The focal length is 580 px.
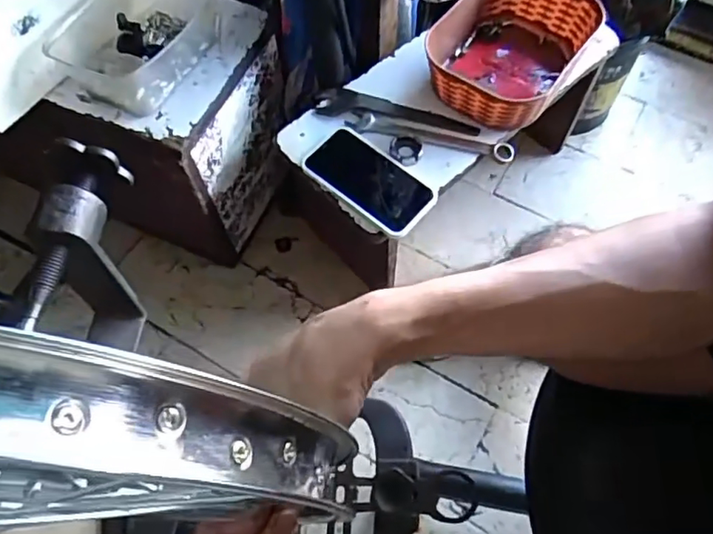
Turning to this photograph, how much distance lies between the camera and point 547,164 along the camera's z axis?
3.159ft

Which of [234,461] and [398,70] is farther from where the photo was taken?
[398,70]

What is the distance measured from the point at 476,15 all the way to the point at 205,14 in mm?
346

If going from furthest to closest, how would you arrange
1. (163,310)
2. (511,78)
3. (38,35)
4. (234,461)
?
(163,310)
(511,78)
(38,35)
(234,461)

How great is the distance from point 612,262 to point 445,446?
0.513 m

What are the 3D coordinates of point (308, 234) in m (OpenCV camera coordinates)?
(-0.075, -0.051, 0.923)

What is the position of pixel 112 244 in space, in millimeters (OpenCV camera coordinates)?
(-363, -34, 870)

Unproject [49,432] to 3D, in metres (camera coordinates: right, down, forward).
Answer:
(-0.096, 0.051, 0.185)

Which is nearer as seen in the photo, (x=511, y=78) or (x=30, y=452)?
(x=30, y=452)

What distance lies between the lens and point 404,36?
829mm

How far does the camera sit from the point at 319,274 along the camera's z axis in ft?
2.936

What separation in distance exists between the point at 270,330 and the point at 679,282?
0.619 metres

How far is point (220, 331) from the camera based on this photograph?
2.785 feet

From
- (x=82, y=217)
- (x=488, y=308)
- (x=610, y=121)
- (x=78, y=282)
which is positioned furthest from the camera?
(x=610, y=121)

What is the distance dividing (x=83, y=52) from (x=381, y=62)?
35.4 cm

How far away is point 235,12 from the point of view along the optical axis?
0.719 metres

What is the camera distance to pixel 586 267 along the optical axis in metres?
0.330

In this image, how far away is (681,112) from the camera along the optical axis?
3.229ft

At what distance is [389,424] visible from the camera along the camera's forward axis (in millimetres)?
423

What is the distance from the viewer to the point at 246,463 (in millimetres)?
234

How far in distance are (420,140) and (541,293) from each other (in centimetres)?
40.6

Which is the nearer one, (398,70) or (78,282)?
(78,282)

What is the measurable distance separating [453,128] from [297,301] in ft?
1.137
